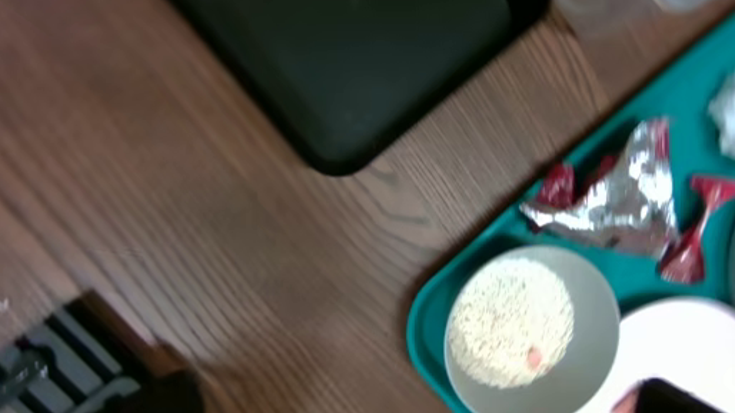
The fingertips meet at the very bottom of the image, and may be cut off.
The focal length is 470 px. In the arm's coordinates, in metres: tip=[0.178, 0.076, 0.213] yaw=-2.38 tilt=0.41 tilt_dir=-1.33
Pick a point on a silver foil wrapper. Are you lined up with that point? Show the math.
Silver foil wrapper: at (619, 217)
Where the gripper would land: (345, 247)
Offset right in the image ≈ 0.184 m
Offset up in the image ≈ 0.022 m
Image right, in the arm's axes = (cos(yaw), sin(yaw)) = (cos(-2.38), sin(-2.38)) = (-0.724, -0.690)
Image up, in the arm's axes = (-sin(yaw), cos(yaw)) = (0.690, -0.724)
Move = offset right × image right + offset up × image up = 0.184 × (-0.724, -0.690) + 0.022 × (0.690, -0.724) = (-0.118, -0.143) m
Target = tip + move = (0.178, 0.076) + (-0.118, -0.143) = (0.060, -0.067) m
Distance to move = √((-0.118)² + (-0.143)²) = 0.185 m
Lined up (within 0.02 m)? 0.185 ≥ 0.02, so no
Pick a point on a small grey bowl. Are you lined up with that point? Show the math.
Small grey bowl: at (529, 407)
Where the gripper would land: (345, 247)
Offset right in the image ≈ 0.123 m
Offset up in the image ≈ -0.109 m
Image right, in the arm's axes = (cos(yaw), sin(yaw)) = (cos(-2.38), sin(-2.38)) = (-0.724, -0.690)
Image up, in the arm's axes = (-sin(yaw), cos(yaw)) = (0.690, -0.724)
Move = offset right × image right + offset up × image up = 0.123 × (-0.724, -0.690) + (-0.109) × (0.690, -0.724) = (-0.164, -0.006) m
Target = tip + move = (0.178, 0.076) + (-0.164, -0.006) = (0.014, 0.070) m
Distance to move = √((-0.164)² + (-0.006)²) = 0.164 m
Lined up (within 0.02 m)? 0.164 ≥ 0.02, so no
